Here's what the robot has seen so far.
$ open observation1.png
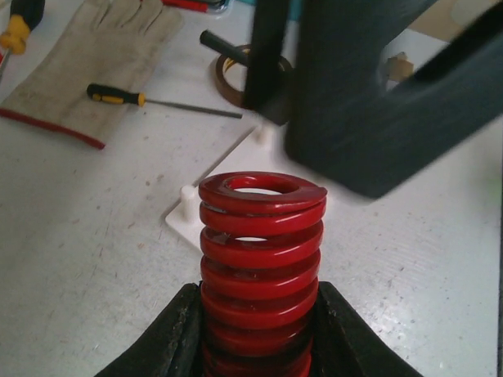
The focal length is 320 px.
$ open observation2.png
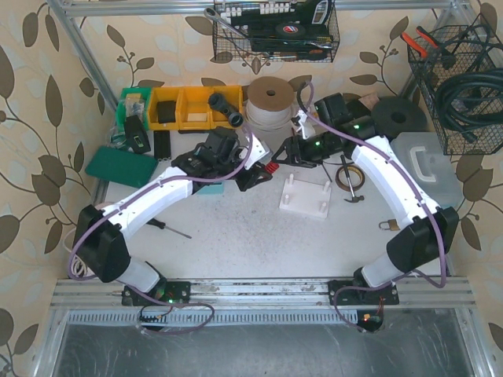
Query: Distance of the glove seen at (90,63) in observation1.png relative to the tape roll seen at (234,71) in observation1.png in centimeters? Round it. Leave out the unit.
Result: 18
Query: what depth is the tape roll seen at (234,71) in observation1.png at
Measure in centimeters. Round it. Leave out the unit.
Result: 42
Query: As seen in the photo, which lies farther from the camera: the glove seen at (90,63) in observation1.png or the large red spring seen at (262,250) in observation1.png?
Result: glove
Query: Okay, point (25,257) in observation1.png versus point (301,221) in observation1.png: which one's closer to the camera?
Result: point (301,221) in observation1.png
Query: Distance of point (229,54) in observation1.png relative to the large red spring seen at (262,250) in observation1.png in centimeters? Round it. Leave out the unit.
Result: 32
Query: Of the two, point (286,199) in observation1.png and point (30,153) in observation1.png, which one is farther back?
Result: point (30,153) in observation1.png
